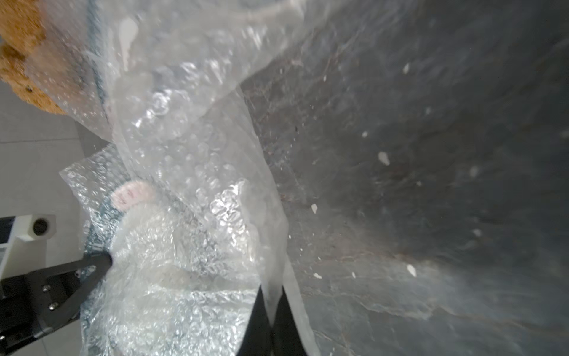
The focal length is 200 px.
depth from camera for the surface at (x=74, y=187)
Roughly 23.6 cm.
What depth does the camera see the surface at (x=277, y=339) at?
Depth: 6.2 cm.
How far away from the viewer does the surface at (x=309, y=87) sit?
Somewhere near 11.5 cm.
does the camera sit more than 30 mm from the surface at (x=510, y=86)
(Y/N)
Y
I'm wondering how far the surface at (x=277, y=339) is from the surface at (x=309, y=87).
~11.1 cm
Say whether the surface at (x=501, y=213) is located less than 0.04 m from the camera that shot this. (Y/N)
N
